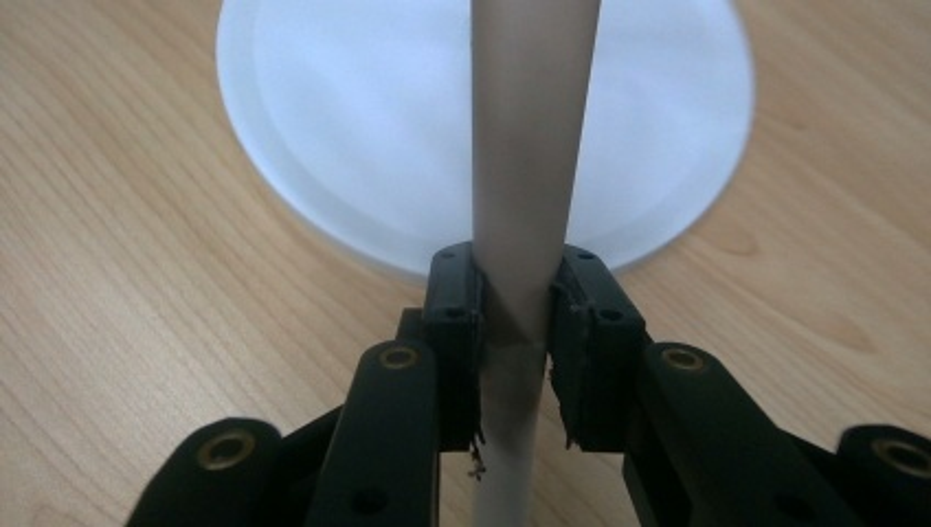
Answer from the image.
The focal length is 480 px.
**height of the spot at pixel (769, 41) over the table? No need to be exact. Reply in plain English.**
It's 0cm up.

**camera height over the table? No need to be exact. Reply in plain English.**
It's 16cm up.

